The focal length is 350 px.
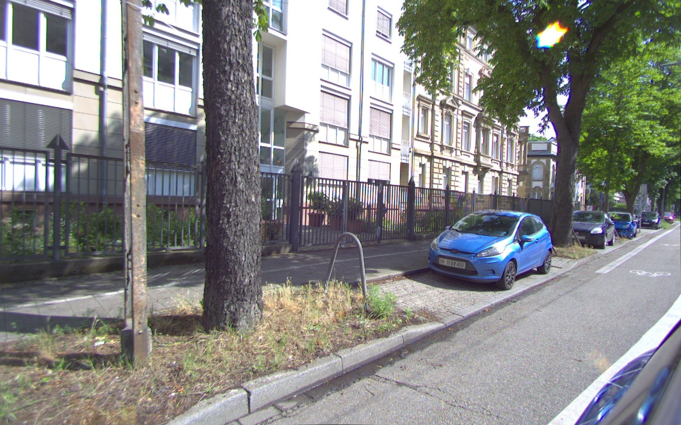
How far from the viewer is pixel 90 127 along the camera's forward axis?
11.0m

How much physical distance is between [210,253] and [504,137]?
35100mm

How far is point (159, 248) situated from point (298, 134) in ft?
35.3

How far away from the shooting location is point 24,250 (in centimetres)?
593

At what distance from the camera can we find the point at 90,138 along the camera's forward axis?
36.0 ft

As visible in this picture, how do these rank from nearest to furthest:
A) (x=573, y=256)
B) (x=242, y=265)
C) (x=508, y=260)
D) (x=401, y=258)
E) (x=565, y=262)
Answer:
1. (x=508, y=260)
2. (x=242, y=265)
3. (x=401, y=258)
4. (x=565, y=262)
5. (x=573, y=256)

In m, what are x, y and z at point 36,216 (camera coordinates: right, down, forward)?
(-5.14, 0.13, 6.04)

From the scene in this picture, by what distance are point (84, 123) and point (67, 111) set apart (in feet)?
1.66

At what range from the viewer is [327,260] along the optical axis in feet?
26.5

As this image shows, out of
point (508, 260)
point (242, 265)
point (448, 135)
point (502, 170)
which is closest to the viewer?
point (508, 260)

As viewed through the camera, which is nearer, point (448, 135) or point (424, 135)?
point (424, 135)

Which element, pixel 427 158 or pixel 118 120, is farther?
pixel 427 158

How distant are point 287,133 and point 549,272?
12164mm

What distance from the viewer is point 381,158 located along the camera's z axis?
2085 centimetres

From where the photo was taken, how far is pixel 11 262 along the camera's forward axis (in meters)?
5.53

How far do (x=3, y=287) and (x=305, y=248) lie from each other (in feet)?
19.9

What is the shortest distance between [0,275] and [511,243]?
8667mm

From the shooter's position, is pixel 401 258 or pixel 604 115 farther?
pixel 604 115

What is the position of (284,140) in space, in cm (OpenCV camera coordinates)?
(-243, -311, 1679)

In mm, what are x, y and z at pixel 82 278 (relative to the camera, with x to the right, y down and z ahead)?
(-4133, 1102, 5746)

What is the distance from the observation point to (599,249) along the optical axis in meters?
13.3

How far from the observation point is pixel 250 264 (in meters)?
7.39

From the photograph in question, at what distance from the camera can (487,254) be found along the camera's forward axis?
6.76 m
